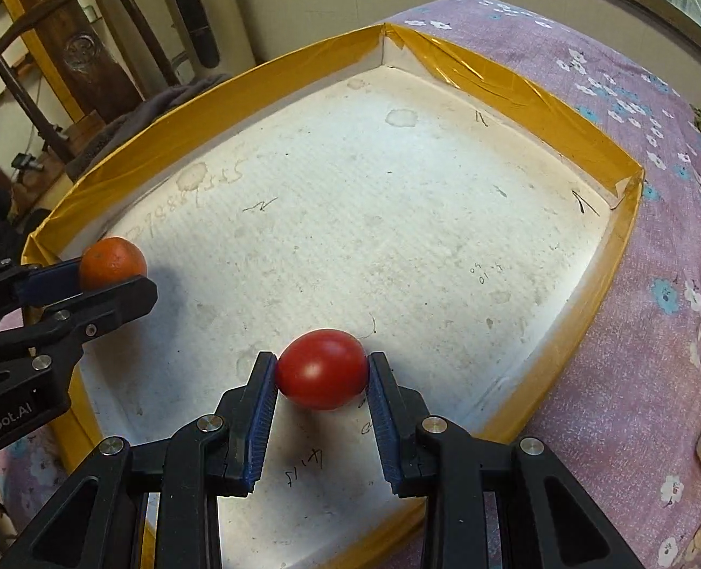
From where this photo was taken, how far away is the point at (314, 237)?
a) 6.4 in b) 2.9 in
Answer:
a
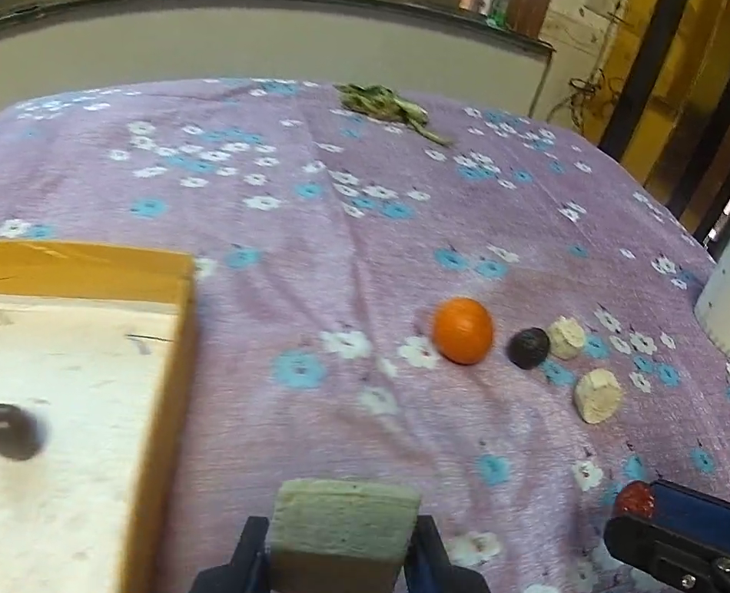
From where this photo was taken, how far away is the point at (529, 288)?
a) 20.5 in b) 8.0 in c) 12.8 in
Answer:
c
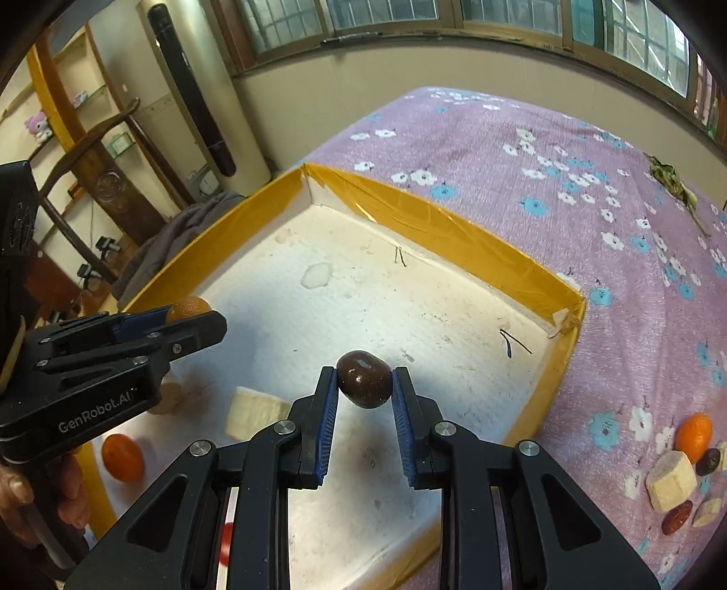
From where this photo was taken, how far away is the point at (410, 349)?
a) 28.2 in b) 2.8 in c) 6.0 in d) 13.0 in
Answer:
c
